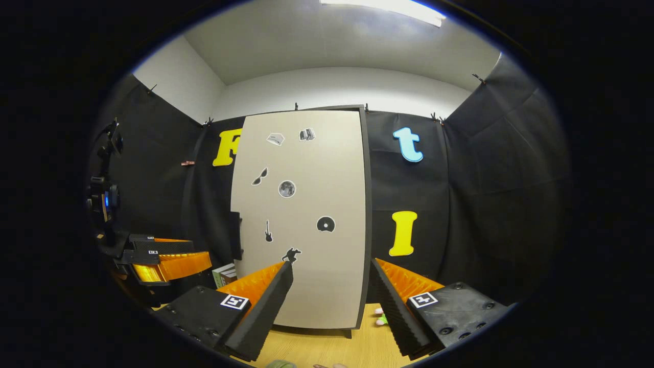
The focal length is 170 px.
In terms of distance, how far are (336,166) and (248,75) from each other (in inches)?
74.01

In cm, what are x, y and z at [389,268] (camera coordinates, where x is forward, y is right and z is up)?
(11.6, 5.1, -7.7)

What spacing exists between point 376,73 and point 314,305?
1805mm

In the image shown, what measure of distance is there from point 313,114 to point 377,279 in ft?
1.47

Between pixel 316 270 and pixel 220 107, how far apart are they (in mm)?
1834

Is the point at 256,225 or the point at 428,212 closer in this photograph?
the point at 256,225

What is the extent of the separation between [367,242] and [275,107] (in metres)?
1.33

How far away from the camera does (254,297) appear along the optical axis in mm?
77

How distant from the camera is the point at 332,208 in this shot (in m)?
0.36

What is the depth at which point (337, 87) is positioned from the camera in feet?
3.80

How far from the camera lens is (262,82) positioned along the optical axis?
4.101ft

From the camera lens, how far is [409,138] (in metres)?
0.87

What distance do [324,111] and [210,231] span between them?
99.5 cm

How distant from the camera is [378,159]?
0.86 metres

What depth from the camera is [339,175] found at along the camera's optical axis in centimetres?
37.3

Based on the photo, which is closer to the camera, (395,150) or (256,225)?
(256,225)

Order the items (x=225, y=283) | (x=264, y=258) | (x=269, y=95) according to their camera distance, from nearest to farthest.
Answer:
(x=264, y=258), (x=225, y=283), (x=269, y=95)

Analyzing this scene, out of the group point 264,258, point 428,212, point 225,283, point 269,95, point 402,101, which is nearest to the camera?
point 264,258

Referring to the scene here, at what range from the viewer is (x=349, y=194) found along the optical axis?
36.4 cm

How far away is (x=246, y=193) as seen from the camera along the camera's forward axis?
38.3 cm

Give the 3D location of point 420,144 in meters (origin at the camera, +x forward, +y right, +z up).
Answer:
(0.862, 0.568, 0.301)

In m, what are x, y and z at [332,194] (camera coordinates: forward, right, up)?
(0.367, 0.010, -0.016)

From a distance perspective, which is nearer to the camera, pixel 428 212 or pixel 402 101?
pixel 428 212
